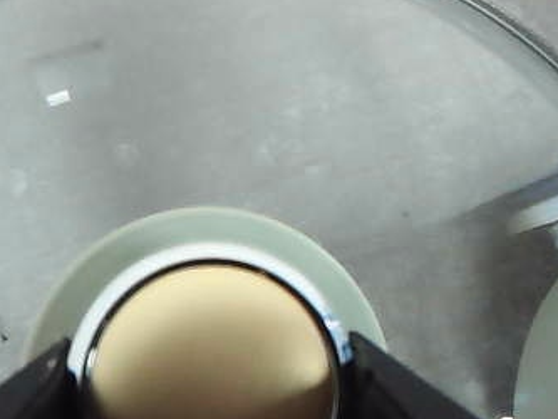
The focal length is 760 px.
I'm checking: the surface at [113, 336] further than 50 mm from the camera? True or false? True
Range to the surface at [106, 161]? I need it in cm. About 45.1 cm
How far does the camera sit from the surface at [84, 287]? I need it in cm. About 12.4 cm
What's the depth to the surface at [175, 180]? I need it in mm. About 449 mm
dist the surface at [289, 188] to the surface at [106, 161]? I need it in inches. About 4.4 in
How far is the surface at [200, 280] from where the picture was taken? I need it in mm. About 113 mm
